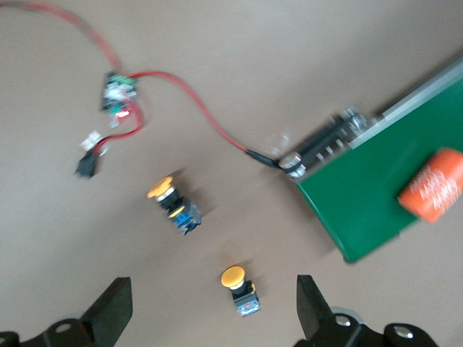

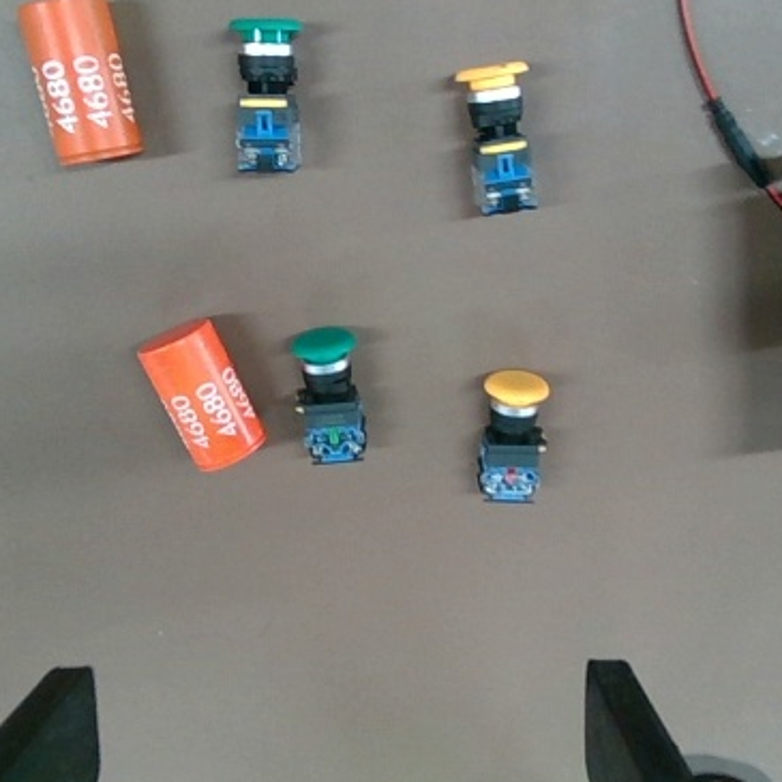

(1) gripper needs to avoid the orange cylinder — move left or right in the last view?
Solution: right
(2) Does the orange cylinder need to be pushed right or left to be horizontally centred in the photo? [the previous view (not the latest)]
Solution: left
